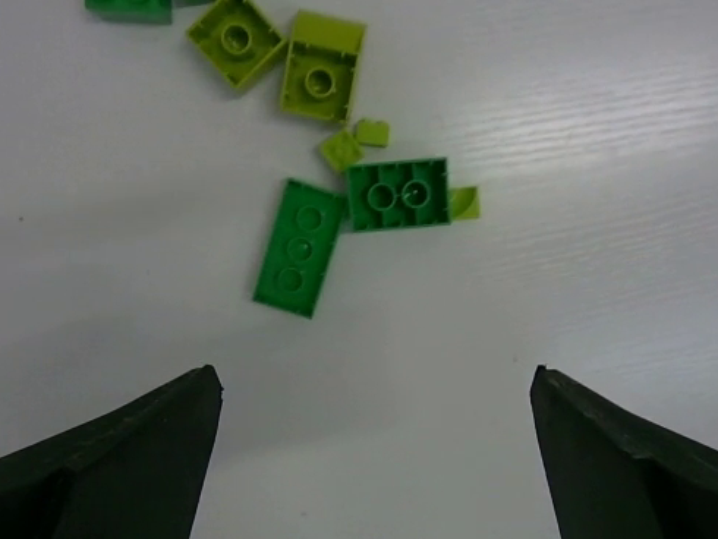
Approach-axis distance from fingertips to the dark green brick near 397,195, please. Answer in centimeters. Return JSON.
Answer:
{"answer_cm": 13.6}
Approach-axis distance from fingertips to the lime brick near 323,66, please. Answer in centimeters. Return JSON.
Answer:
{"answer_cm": 16.7}
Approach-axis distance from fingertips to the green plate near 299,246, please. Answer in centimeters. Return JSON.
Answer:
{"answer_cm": 12.5}
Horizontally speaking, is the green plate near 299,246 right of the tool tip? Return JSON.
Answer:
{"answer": false}
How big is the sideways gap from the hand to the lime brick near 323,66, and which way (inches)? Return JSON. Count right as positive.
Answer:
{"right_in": -1.0}
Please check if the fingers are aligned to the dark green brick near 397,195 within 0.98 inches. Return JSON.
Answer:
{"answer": false}
